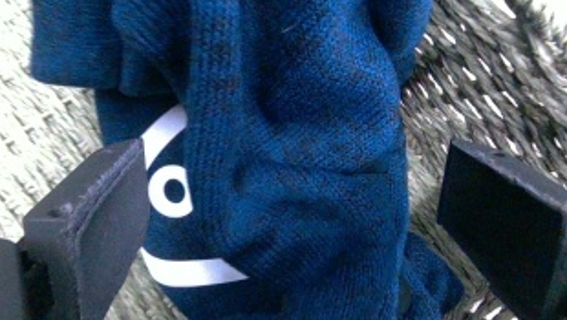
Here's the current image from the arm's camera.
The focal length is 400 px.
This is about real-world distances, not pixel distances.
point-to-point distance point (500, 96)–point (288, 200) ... 2.7in
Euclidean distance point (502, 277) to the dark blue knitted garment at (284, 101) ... 2.4in
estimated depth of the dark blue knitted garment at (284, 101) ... 4.1in
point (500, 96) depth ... 4.6in
